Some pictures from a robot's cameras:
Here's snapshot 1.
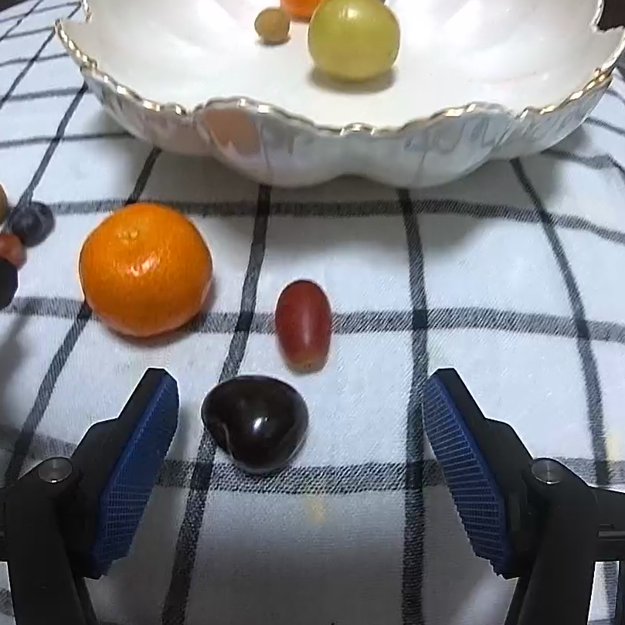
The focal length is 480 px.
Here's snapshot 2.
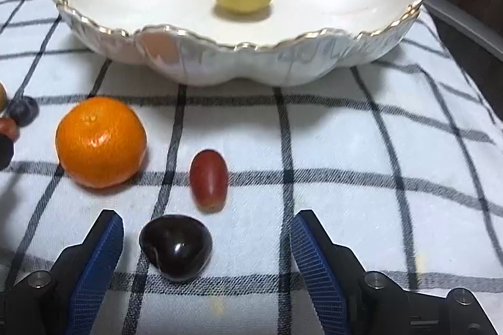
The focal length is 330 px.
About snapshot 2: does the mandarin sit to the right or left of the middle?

Left.

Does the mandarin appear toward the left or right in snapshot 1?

Left.

